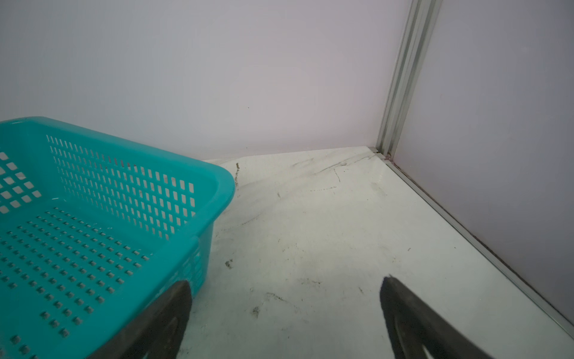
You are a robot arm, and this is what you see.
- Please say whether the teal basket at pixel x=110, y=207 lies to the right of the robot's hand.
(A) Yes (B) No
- (B)
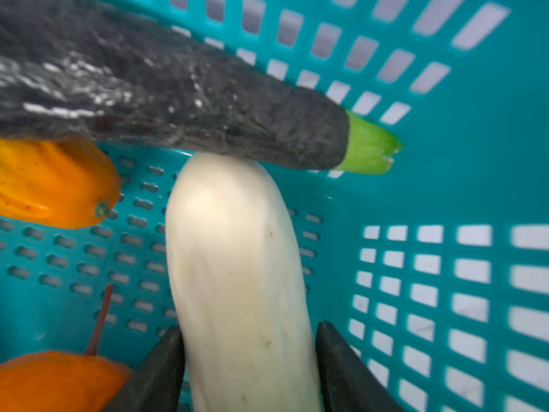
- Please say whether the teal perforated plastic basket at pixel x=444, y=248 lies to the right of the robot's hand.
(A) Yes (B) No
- (A)
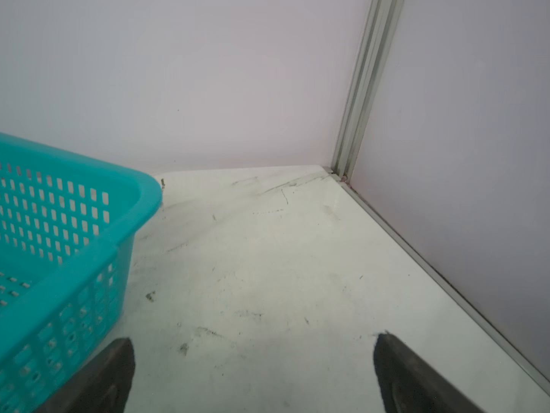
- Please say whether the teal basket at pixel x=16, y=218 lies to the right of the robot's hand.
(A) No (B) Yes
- (A)
